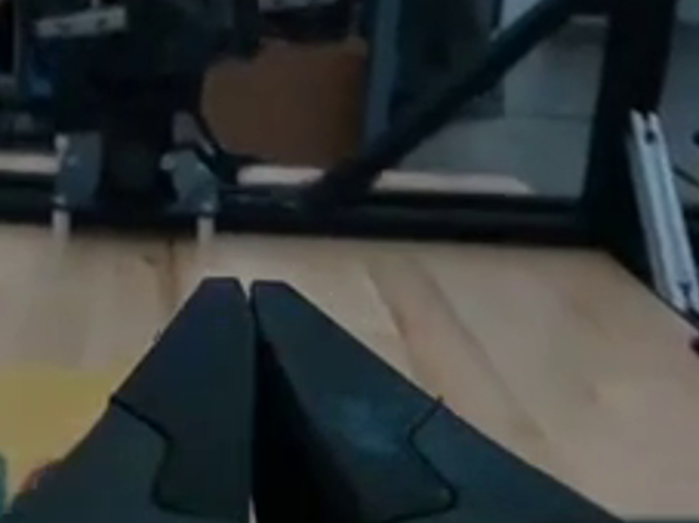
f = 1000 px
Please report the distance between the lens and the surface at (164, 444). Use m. 0.070 metres
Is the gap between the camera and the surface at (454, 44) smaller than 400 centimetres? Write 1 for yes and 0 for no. 1
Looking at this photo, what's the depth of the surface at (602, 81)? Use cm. 78.0 centimetres
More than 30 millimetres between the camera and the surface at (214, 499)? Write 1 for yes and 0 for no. 1
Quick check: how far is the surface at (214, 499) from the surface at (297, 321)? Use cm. 3.4 centimetres
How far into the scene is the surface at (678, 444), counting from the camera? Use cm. 54.4 centimetres
